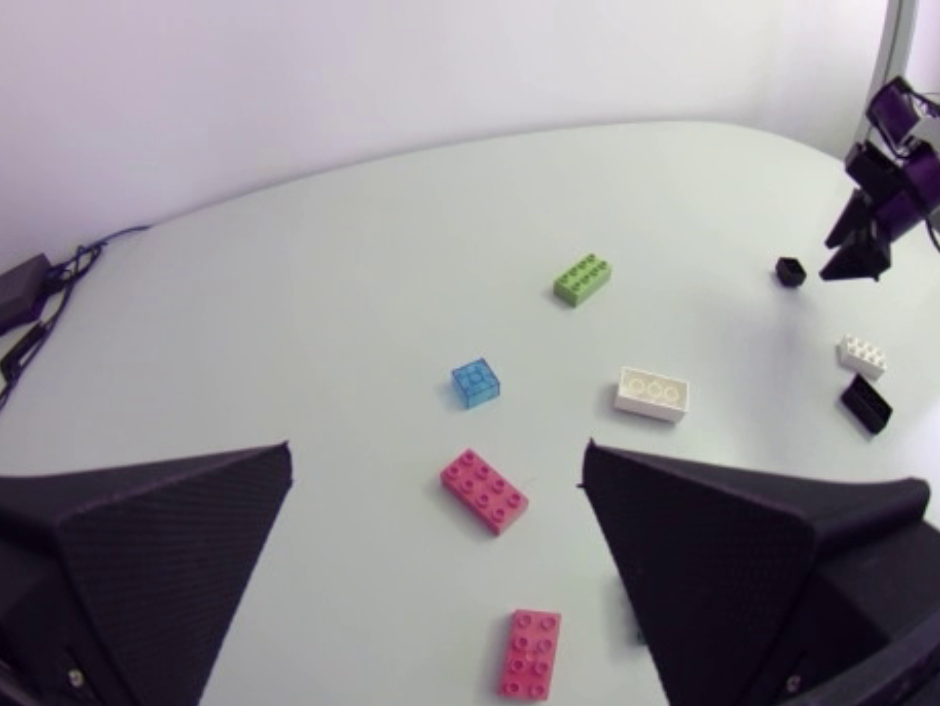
Suppose someone at the camera is told the small blue brick at 478,381 is rightward of the white brick at 653,394. Were they told the truth?
(a) yes (b) no
b
If the robot pushed the white brick at 653,394 sideways toward the red brick at 484,490, would it push to the right or left, as seen by the camera?
(a) left (b) right
a
